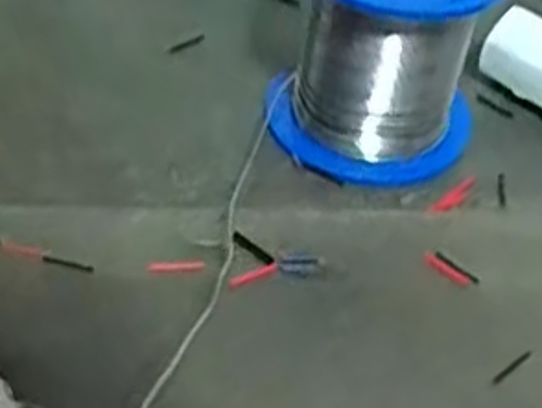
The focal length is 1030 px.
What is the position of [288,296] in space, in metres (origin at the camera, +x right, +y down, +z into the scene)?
(0.005, 0.026, 0.291)

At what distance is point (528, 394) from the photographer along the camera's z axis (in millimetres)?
277

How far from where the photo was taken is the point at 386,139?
1.114 feet

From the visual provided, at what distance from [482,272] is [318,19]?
9.4 cm

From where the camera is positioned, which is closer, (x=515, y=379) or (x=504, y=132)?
(x=515, y=379)

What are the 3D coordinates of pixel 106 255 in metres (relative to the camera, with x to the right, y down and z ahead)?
(-0.047, 0.015, 0.291)

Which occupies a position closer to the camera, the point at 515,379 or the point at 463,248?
the point at 515,379

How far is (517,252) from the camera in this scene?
31.3cm

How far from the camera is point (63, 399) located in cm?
25.5

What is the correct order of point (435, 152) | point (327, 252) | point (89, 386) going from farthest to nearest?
point (435, 152) > point (327, 252) > point (89, 386)

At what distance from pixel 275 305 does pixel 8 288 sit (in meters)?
0.075

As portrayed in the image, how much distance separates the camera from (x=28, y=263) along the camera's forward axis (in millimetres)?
288

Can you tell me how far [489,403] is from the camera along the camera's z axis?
27.2 centimetres

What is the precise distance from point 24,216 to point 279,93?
101mm

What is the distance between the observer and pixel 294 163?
33.3cm

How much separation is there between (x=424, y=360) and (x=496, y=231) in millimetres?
58

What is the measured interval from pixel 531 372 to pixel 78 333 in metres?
0.121

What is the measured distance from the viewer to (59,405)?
255 mm

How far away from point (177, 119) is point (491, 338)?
125mm

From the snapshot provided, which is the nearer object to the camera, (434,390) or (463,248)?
(434,390)

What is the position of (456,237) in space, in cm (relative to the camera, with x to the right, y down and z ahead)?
(5.4, 1.0, 31.6)

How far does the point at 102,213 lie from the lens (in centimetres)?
30.2

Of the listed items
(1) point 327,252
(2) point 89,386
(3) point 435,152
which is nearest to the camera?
(2) point 89,386
